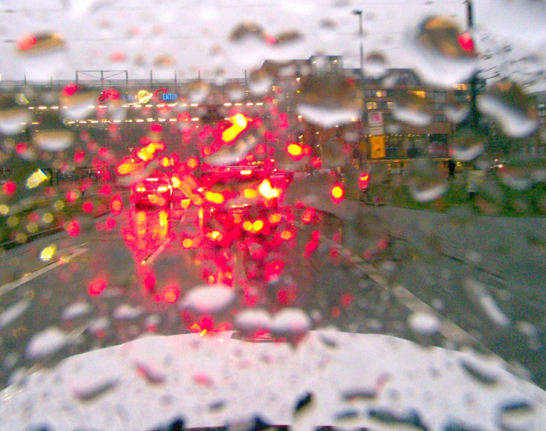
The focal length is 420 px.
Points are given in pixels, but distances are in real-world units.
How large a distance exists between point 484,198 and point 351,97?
666cm

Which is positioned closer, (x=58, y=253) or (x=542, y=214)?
(x=58, y=253)

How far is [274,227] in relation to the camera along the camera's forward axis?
35.8ft

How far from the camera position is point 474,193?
56.7ft

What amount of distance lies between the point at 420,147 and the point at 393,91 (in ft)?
8.09

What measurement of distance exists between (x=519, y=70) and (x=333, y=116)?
662 cm

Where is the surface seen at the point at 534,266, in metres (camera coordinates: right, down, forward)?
(3.94, 0.73, 6.55)

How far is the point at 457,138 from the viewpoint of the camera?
16.1 metres

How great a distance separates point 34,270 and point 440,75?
593 inches

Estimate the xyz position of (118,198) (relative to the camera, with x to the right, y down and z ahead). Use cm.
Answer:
(-1106, -126, 2917)

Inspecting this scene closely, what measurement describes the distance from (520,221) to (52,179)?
75.8 meters

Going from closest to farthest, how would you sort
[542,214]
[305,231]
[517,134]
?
[305,231], [542,214], [517,134]

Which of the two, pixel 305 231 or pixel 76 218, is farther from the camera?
pixel 76 218

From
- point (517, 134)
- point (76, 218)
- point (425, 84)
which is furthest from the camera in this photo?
point (425, 84)

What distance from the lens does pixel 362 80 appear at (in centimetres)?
1645

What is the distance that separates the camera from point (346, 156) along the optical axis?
1721cm

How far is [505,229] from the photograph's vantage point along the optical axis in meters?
9.52

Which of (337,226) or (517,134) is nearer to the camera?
(517,134)

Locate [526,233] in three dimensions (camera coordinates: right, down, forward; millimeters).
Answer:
(5275, 335, 8963)

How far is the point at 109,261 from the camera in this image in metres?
7.50

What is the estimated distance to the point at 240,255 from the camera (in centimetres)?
1067

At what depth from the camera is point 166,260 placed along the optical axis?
775 centimetres

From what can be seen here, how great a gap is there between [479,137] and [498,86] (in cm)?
394
